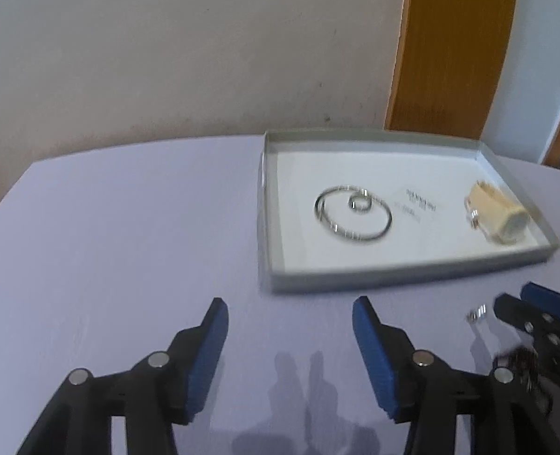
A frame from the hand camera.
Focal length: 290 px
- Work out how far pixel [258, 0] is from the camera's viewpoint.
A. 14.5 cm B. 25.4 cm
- B
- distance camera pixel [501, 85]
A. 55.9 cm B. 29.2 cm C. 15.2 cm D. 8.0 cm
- B
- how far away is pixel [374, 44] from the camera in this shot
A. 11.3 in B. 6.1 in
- A
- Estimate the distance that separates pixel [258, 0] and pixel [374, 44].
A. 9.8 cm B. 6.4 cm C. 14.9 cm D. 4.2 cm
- C
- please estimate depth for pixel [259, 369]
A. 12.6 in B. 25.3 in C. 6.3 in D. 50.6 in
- C
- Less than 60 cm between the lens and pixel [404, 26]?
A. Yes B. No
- A
